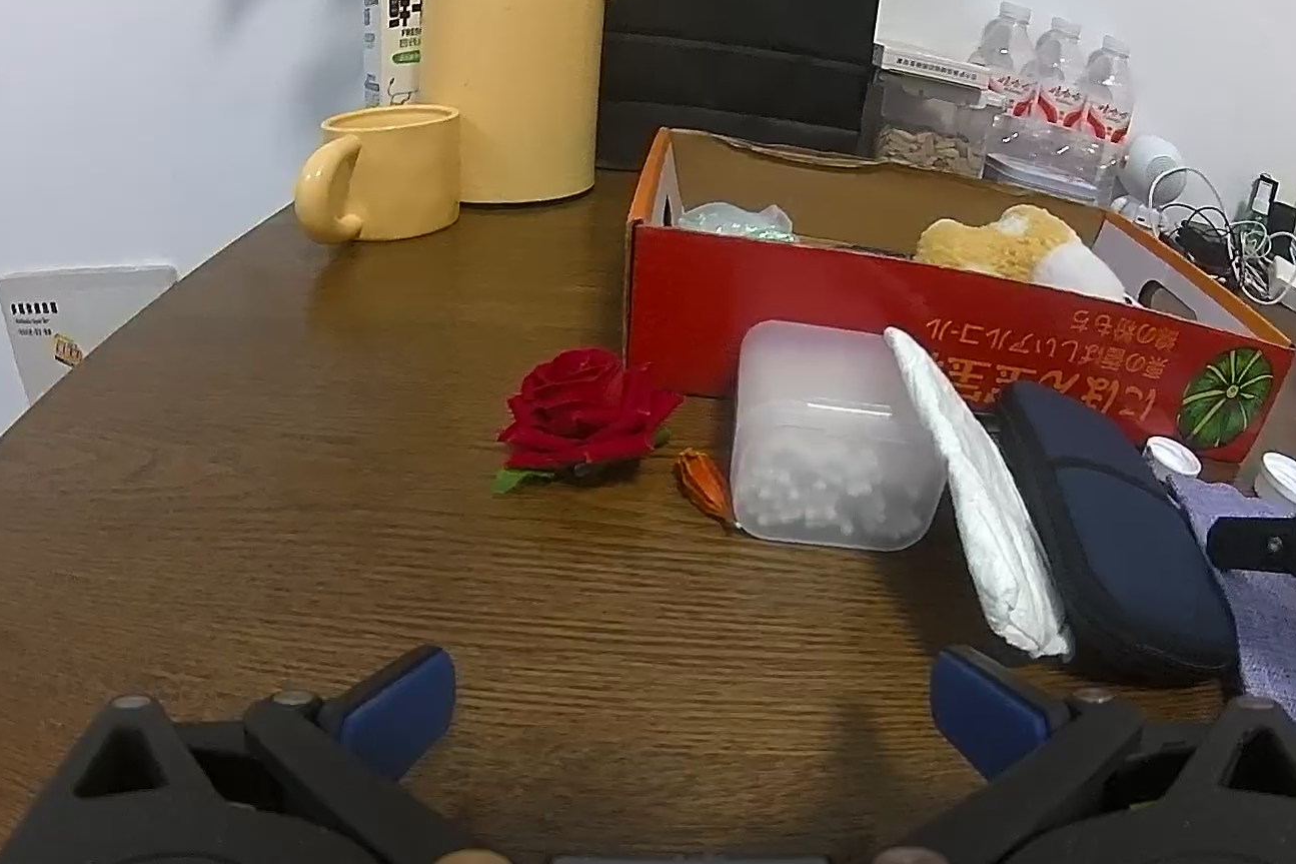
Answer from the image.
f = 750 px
Pretend the robot grabs the red rose and brings it to the red cardboard box located at column 1196, row 370. Does the gripper carry it left or right in the frame?
A. right
B. left
A
Is the red rose under 9 cm wide?
A. Yes
B. No
A
Tell me whether the white cloth located at column 1024, row 610 is left or right of the red rose in the image.
A. right
B. left
A
Which way across the photo must the red rose be dragged so that it reaches the yellow-white plush toy? Select right or left.
A. right
B. left
A
The red cardboard box located at column 1196, row 370 is fixed. To meet it, should the white cloth located at column 1024, row 610 go farther from the camera or closer to the camera? Select one of those two.
A. farther
B. closer
A
which way does the white cloth located at column 1024, row 610 move in the image to get to the yellow-white plush toy, up or down?
A. down
B. up
B
